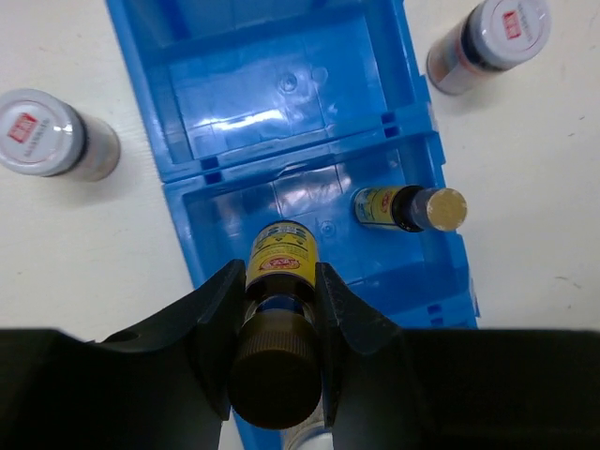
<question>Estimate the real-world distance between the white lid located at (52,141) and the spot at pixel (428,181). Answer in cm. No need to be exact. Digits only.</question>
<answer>31</answer>
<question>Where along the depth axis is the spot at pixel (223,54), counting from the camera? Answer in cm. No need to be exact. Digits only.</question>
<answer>36</answer>
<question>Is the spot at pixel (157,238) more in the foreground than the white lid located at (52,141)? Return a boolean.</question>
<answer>False</answer>
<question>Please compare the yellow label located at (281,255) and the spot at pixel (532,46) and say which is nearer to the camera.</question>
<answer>yellow label located at (281,255)</answer>
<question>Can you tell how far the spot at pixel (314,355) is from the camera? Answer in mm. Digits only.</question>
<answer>104</answer>
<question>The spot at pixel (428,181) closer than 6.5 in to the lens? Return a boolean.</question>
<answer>False</answer>
